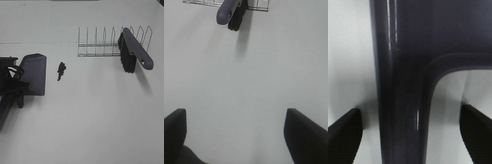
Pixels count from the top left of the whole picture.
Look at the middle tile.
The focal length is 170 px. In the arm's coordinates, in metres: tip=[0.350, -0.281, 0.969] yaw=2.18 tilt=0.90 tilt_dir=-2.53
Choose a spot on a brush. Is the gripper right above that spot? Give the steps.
Brush: at (230, 10)
Spot straight below the gripper: (233, 157)
Error right in the picture ≈ -0.007 m
Error up in the picture ≈ 0.277 m
Picture right, in the arm's axes = (cos(yaw), sin(yaw)) = (cos(2.18), sin(2.18)) = (-0.572, 0.820)
Picture up, in the arm's axes = (-sin(yaw), cos(yaw)) = (-0.820, -0.572)
Move = error right × picture right + error up × picture up = -0.007 × (-0.572, 0.820) + 0.277 × (-0.820, -0.572) = (-0.223, -0.164) m
Goal = tip + move = (0.350, -0.281) + (-0.223, -0.164) = (0.127, -0.445) m
Length of the move = √((-0.223)² + (-0.164)²) = 0.277 m
Lined up (within 0.02 m)? 0.277 ≥ 0.02, so no
